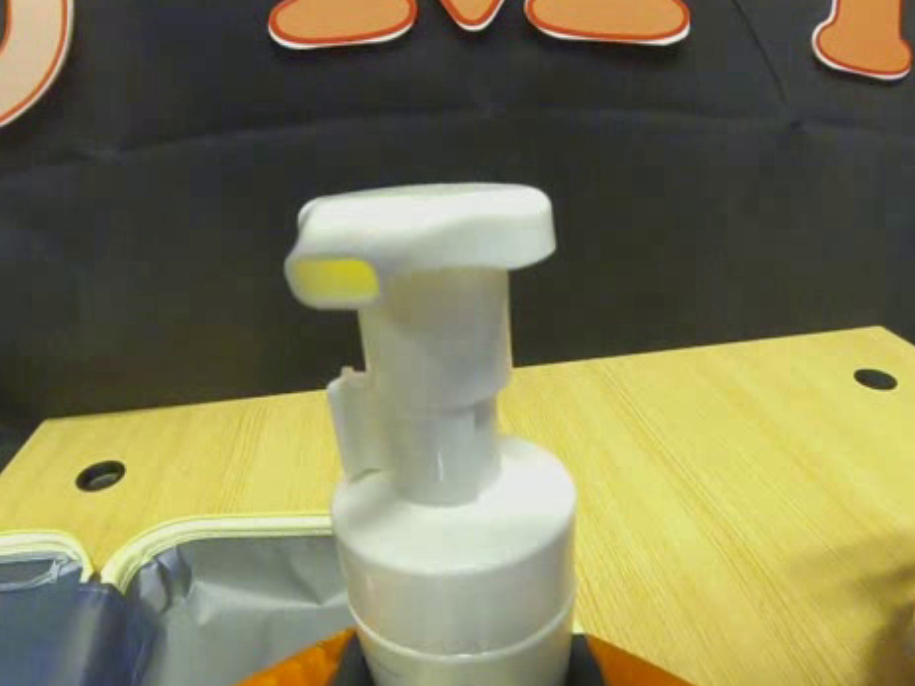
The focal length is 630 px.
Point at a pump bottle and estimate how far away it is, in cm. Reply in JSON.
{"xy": [445, 550], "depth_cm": 9.9}
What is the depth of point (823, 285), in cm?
72.1
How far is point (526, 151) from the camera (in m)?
0.560
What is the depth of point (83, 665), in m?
0.285
